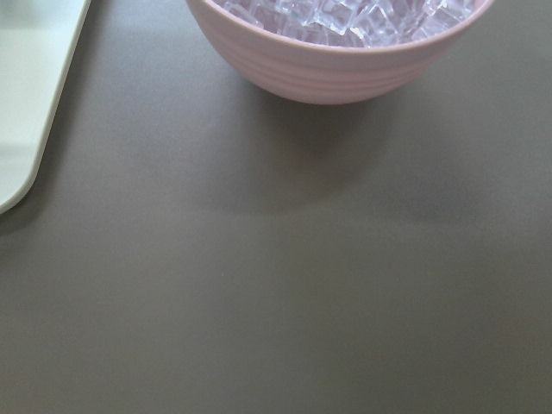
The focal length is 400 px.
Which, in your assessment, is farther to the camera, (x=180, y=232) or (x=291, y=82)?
(x=180, y=232)

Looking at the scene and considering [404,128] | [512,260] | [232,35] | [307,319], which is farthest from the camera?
[404,128]

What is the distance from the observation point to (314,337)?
0.238 metres

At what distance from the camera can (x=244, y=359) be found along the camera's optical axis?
231 millimetres

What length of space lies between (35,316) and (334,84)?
0.217 metres

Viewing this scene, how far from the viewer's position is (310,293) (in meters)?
0.247

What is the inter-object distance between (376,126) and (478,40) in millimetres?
130

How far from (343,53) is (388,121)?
0.108 m

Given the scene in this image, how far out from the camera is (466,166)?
0.947 ft

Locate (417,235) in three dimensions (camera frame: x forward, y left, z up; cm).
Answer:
(26.7, -9.3, -1.7)

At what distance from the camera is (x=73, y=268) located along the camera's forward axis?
24.2 centimetres

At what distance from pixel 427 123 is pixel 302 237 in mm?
133

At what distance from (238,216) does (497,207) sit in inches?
7.05

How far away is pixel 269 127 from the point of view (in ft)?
0.948

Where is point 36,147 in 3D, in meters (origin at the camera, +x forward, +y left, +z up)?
(0.263, 0.157, 0.040)

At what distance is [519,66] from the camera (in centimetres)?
32.7

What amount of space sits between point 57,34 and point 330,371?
30.8 cm

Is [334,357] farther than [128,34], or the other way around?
[128,34]

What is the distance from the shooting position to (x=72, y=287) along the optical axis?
238mm

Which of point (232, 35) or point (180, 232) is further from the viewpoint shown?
point (180, 232)

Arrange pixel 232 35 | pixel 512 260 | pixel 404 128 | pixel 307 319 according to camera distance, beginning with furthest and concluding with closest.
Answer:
pixel 404 128 → pixel 512 260 → pixel 307 319 → pixel 232 35

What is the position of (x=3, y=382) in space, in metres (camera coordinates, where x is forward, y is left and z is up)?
(0.217, 0.148, -0.094)

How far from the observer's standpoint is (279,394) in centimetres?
22.5
